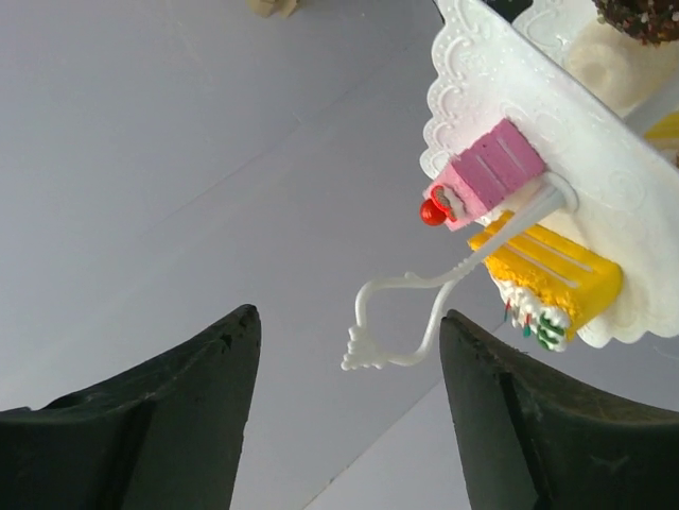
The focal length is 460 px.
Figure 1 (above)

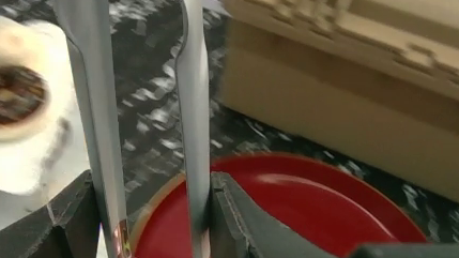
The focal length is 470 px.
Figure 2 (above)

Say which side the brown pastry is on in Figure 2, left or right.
Left
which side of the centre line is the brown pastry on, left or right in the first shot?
Right
